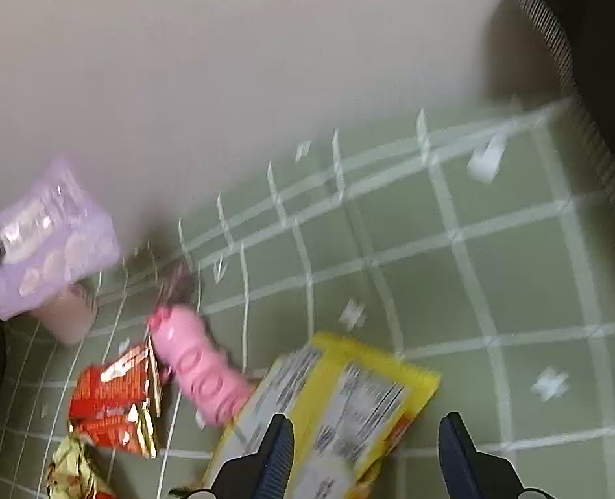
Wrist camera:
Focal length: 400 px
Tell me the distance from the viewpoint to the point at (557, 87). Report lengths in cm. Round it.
17 cm.

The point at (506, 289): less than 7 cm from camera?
Nope.

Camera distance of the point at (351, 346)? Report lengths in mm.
170 mm.

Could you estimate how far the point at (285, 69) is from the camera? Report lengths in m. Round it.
0.20 m.

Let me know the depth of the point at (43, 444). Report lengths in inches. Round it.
9 in.

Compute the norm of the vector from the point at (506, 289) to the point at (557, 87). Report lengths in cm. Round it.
12 cm.

